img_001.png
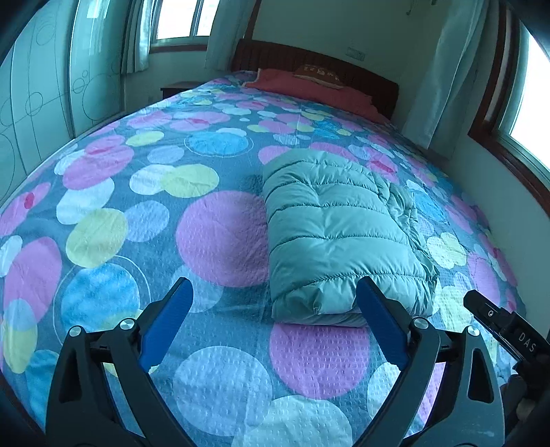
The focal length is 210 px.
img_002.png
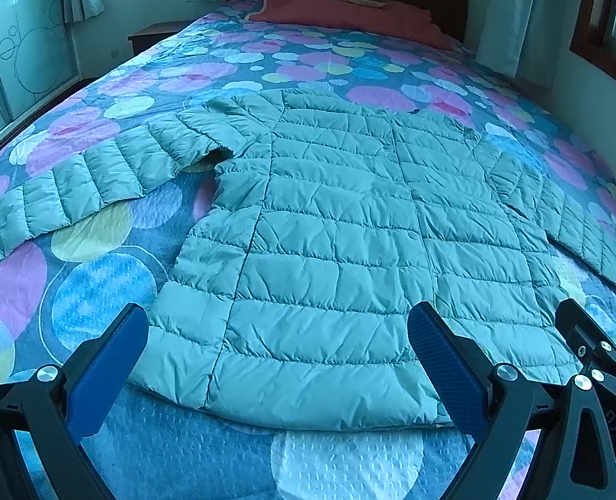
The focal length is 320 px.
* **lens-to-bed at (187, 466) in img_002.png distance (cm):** 17
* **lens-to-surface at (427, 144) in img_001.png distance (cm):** 78
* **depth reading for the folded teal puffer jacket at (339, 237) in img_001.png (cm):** 21
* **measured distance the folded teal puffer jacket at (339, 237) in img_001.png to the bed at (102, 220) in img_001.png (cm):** 32
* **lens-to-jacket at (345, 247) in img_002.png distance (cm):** 31
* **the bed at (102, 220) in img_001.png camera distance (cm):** 24
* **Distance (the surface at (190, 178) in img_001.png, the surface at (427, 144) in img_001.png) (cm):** 102
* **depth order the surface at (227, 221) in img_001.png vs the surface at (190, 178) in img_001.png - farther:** surface at (190, 178) in img_001.png
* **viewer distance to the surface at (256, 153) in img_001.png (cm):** 48
